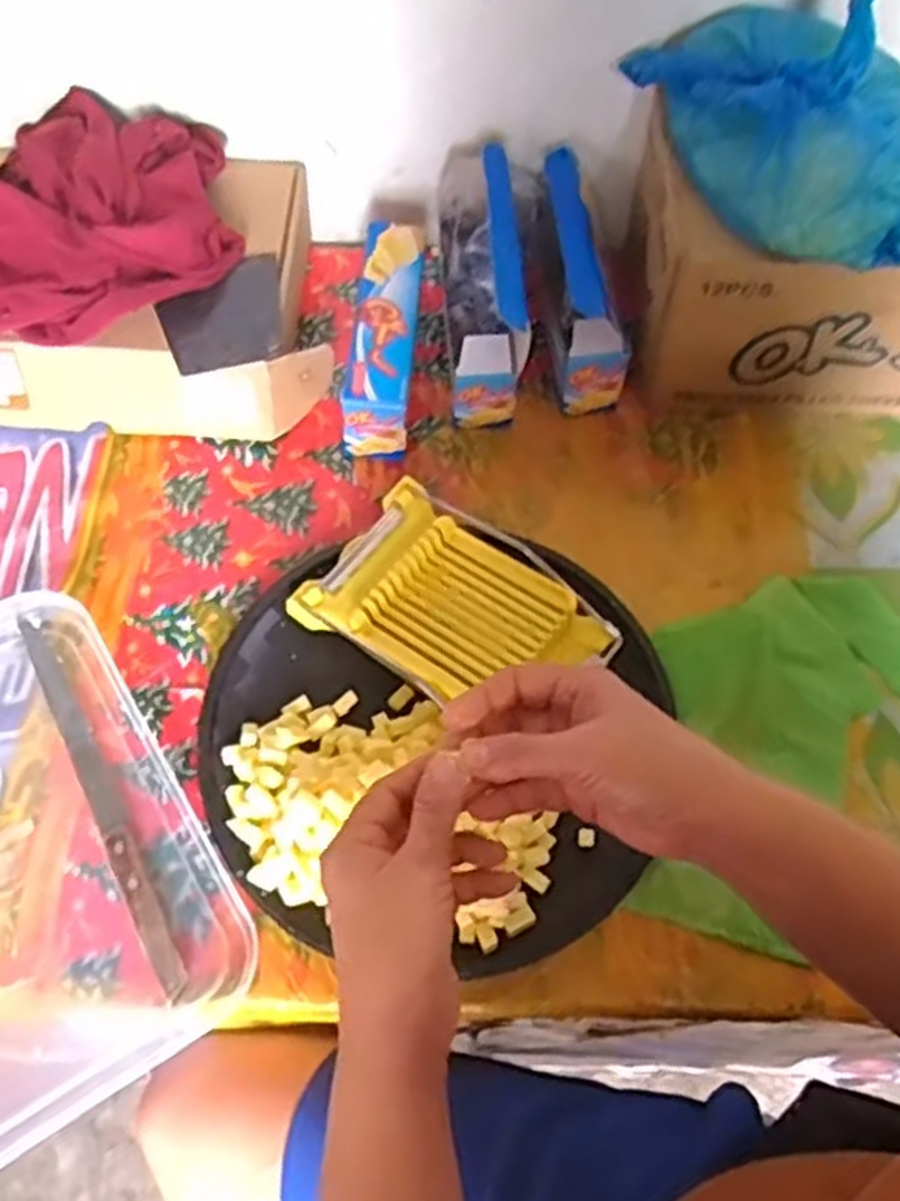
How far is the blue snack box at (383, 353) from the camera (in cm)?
72.5
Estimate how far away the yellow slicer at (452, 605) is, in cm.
63.2
